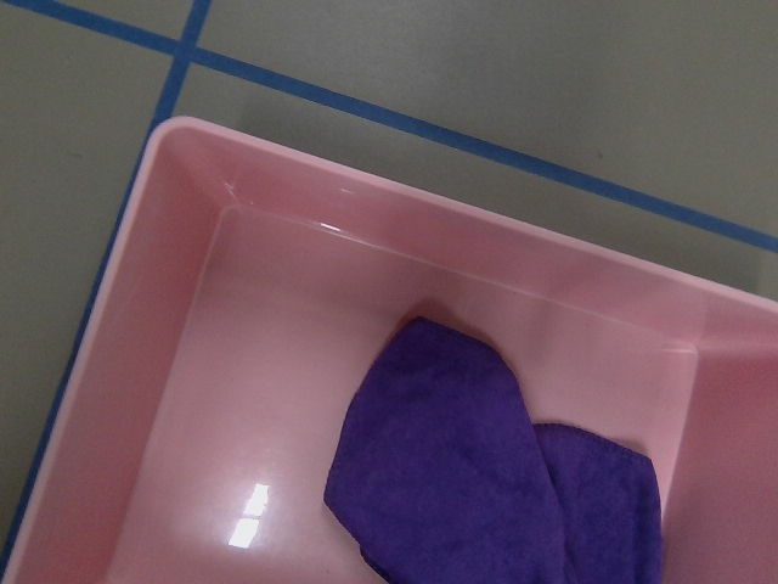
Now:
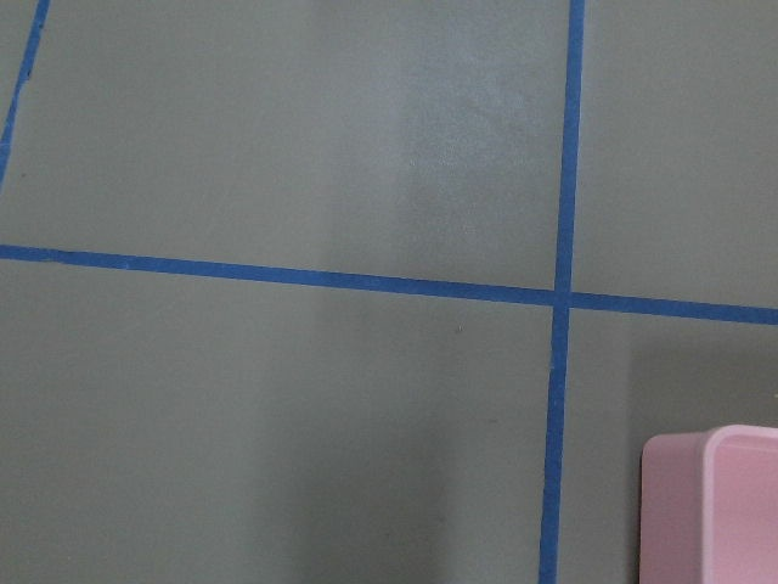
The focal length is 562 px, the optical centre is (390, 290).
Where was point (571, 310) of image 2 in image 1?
[191, 64]
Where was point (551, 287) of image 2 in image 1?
[177, 37]
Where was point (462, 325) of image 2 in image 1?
[74, 54]
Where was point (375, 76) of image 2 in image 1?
out of view
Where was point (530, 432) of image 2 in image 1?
[116, 172]
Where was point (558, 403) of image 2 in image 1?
hidden
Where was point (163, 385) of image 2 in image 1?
out of view
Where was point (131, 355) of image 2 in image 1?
out of view
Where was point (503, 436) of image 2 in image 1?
[87, 170]
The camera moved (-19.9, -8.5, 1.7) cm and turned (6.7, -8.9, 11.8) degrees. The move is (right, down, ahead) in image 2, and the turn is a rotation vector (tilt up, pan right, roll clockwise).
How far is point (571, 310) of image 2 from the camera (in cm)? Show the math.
Match in image 1: (191, 64)
Lens distortion: small
With the camera's turn undone = (191, 64) rotated by (-6.7, 8.9, -11.8) degrees = (258, 178)
Disparity in x = 258 − 571 = -313 px
Pixels from centre = 258 − 390 = -132 px
Depth = (focal length × move right − pixels from centre × move ahead) / disparity = (562 × (-19.9) − (-132) × 1.7) / (-313) = (-11183.8 − (-224.4)) / (-313) = -10959.4 / (-313) = 35.0 cm
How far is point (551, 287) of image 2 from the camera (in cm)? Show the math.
Match in image 1: (177, 37)
Lens distortion: small
With the camera's turn undone = (177, 37) rotated by (-6.7, 8.9, -11.8) degrees = (242, 158)
Disparity in x = 242 − 551 = -309 px
Pixels from centre = 242 − 390 = -148 px
Depth = (focal length × move right − pixels from centre × move ahead) / disparity = (562 × (-19.9) − (-148) × 1.7) / (-309) = (-11183.8 − (-251.6)) / (-309) = -10932.2 / (-309) = 35.4 cm
